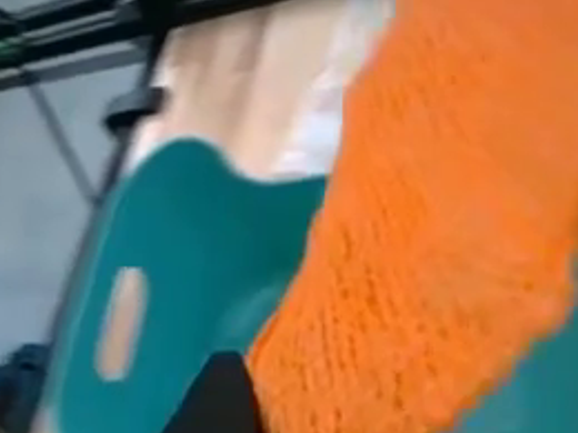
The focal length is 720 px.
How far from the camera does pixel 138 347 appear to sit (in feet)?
1.144

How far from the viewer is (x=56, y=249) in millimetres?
1736

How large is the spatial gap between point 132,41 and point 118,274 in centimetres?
38.7

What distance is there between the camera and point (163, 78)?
2.036ft

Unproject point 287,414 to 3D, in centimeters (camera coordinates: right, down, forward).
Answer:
(0.0, 2.2, 7.9)

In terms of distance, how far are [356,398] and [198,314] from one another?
334 mm

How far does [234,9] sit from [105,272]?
1.204 feet

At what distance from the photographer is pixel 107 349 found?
0.354 meters

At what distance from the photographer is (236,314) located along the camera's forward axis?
0.423m

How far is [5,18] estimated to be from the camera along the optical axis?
2.447 feet

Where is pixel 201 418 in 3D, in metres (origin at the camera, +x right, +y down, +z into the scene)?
(-0.010, 0.022, 0.078)

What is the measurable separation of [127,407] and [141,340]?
3.6cm

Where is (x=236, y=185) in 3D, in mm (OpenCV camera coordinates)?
(-30, -16, 391)

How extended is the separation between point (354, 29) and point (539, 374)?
27.4cm

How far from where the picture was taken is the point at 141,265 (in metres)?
0.364

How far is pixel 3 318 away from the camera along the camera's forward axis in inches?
64.70

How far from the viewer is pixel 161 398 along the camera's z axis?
1.169 ft
